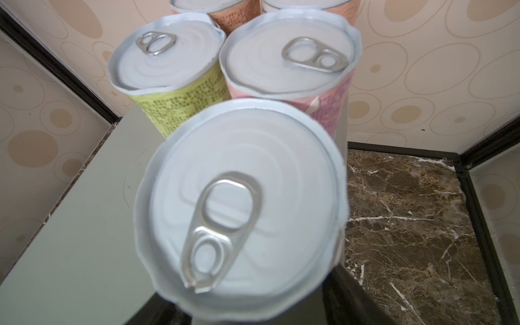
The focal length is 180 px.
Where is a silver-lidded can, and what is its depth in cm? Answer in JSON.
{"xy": [289, 58], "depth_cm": 9.4}
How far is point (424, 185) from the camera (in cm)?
45.7
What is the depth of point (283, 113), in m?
0.078
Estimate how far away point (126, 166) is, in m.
0.153
